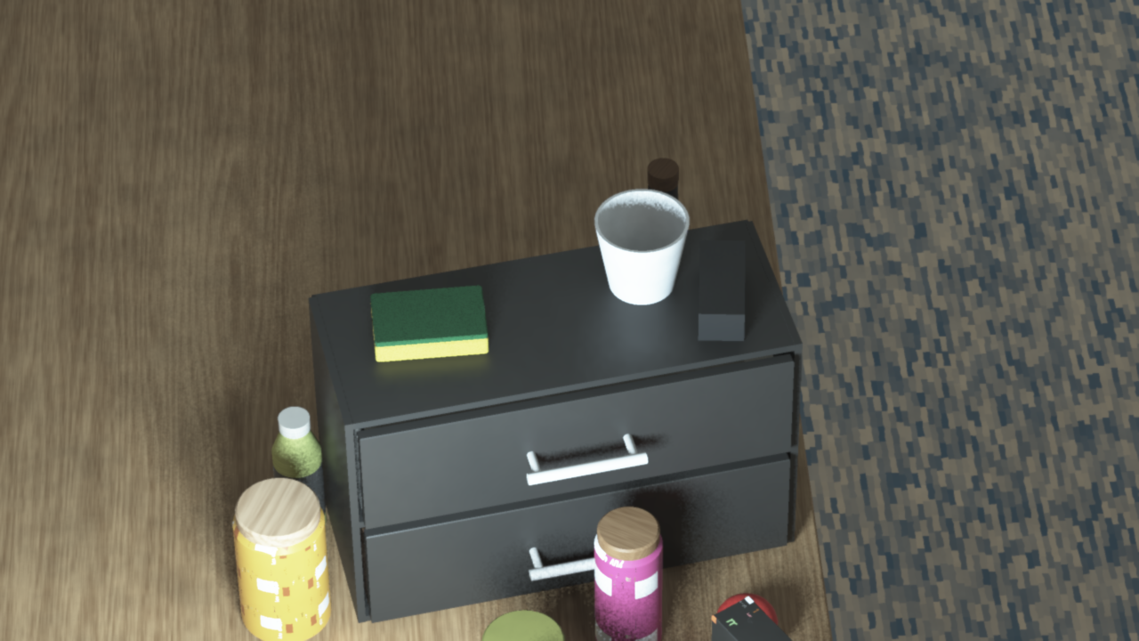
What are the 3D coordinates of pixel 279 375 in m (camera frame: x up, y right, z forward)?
(-0.055, -0.293, 4.092)

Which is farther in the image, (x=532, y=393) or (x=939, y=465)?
(x=939, y=465)

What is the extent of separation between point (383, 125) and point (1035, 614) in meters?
1.178

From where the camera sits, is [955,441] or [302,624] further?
[955,441]

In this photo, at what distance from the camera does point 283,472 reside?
3.869 metres

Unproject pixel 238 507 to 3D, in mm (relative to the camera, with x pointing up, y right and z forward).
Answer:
(-174, -307, 3754)

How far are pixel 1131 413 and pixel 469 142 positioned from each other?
130.2cm

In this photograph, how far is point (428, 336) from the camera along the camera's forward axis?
3.709 m

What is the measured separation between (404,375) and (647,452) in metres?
0.242

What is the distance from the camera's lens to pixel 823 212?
5574 millimetres

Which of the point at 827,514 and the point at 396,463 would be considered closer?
the point at 396,463

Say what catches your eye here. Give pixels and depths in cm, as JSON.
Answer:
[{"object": "sponge", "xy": [429, 323], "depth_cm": 372.2}, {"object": "cup", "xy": [642, 243], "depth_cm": 380.4}]

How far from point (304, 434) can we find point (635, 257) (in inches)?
14.85

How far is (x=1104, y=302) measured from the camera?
17.844 ft

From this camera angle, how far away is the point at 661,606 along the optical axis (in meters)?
3.791

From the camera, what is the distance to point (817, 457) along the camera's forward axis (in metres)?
5.236

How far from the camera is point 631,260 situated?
12.209 ft

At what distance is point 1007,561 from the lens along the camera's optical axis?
5.101 m
